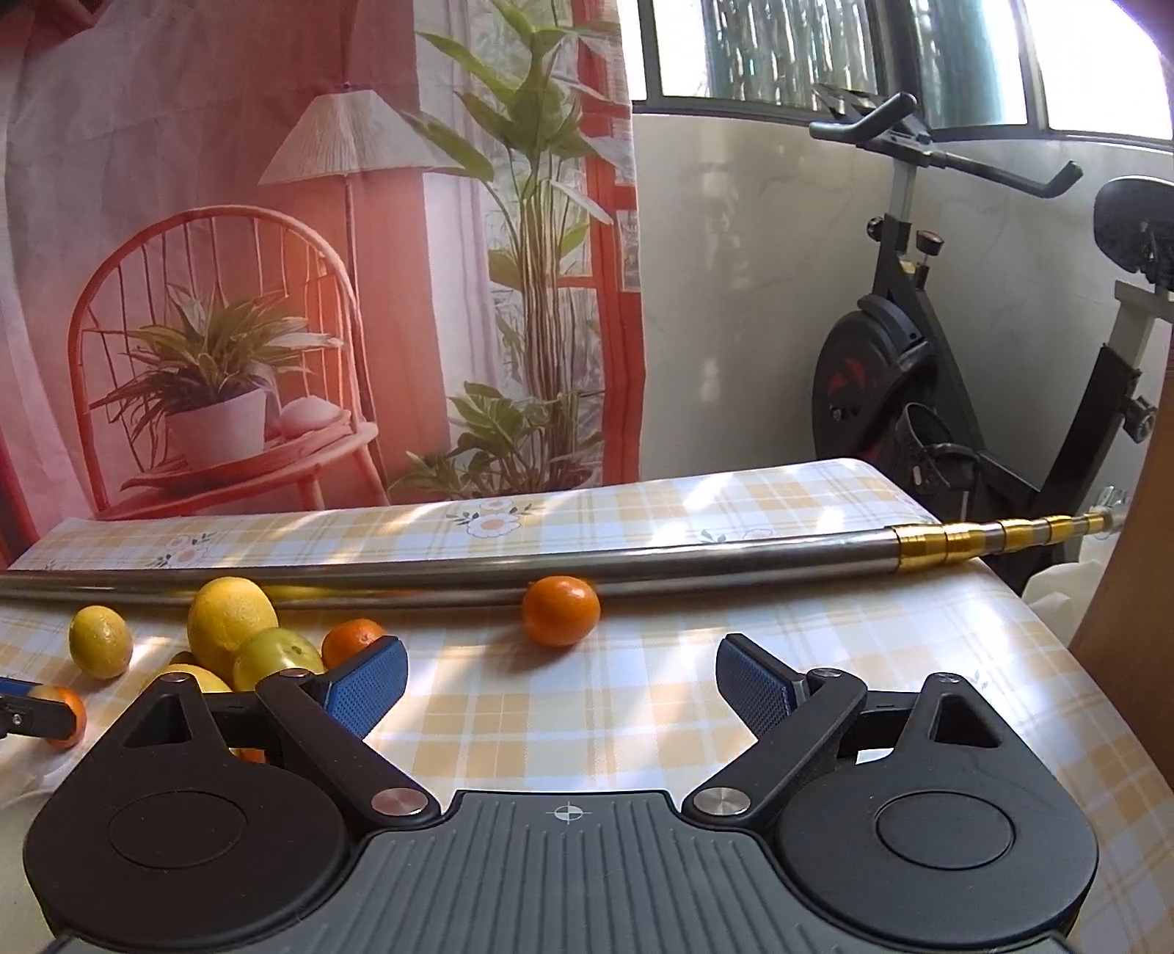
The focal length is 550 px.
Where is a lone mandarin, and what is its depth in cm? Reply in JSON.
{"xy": [561, 610], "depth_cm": 26.5}
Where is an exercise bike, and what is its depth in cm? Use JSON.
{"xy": [954, 382], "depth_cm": 72.5}
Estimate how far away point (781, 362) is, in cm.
130.0
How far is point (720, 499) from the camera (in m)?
0.411
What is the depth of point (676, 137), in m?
1.058
